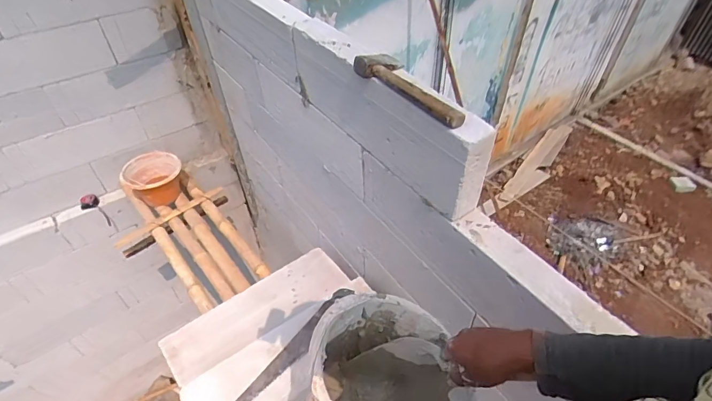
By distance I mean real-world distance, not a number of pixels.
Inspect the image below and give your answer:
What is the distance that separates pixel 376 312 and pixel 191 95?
6.454ft

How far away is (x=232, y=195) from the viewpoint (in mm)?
2696

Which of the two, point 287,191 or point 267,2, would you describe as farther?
point 287,191

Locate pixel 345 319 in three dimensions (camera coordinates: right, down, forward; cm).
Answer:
(-1.7, 18.4, 62.7)

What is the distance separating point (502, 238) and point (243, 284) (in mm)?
1300

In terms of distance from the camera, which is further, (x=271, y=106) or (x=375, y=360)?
(x=271, y=106)

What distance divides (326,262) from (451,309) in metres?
0.565

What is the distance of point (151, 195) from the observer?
203.3 centimetres

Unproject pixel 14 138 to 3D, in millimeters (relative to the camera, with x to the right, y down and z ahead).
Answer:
(-1556, -283, 1853)

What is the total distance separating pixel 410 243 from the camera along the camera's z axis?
1.033 meters

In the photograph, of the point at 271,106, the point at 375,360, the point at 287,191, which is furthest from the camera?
the point at 287,191

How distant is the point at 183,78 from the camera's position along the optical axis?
213.7 cm

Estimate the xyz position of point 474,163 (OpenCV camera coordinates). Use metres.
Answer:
(0.214, -0.066, 0.736)

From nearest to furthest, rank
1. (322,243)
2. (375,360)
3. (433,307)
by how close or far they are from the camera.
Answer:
(375,360)
(433,307)
(322,243)

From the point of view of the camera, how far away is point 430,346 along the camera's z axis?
0.609m

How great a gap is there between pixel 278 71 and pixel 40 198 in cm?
161.0

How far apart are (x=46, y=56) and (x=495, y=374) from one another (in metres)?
2.130

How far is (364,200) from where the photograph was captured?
1163 millimetres

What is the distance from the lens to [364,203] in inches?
46.17

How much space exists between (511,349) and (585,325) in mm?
292

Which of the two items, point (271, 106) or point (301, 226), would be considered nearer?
point (271, 106)

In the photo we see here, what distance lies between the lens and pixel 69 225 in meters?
2.135

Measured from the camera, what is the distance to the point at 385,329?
681 millimetres
